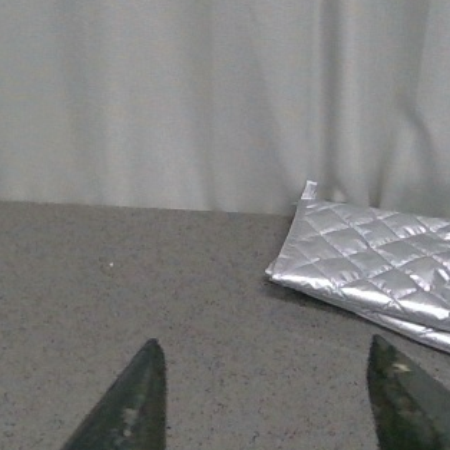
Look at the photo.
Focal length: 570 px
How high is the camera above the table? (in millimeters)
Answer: about 333 millimetres
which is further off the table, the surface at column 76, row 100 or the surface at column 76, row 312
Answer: the surface at column 76, row 100
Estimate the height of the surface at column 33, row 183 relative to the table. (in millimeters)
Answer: about 24 millimetres
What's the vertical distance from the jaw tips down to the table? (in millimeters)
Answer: about 261 millimetres
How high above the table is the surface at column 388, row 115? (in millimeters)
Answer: about 125 millimetres
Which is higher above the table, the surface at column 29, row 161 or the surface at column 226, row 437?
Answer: the surface at column 29, row 161
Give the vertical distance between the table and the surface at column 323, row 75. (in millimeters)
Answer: about 161 millimetres
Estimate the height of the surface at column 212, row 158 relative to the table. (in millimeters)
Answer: about 68 millimetres
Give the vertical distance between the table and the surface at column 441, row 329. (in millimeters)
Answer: about 17 millimetres
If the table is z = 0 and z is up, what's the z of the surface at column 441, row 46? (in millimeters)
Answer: about 200 millimetres
